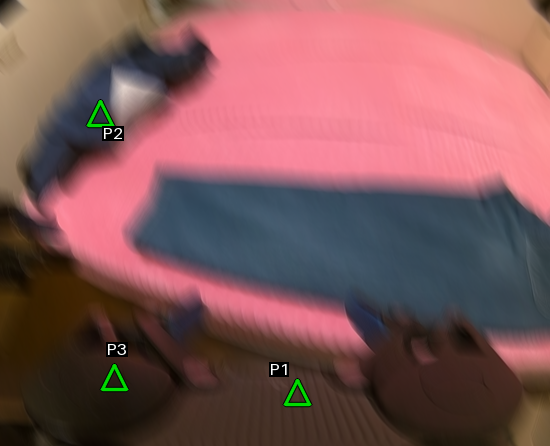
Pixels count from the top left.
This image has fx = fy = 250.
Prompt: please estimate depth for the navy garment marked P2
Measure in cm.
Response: 46.2 centimeters

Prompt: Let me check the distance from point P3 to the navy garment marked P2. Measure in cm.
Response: 64.6 centimeters

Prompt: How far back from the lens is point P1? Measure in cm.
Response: 5.2 centimeters

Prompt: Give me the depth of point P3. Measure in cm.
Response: 4.9 centimeters

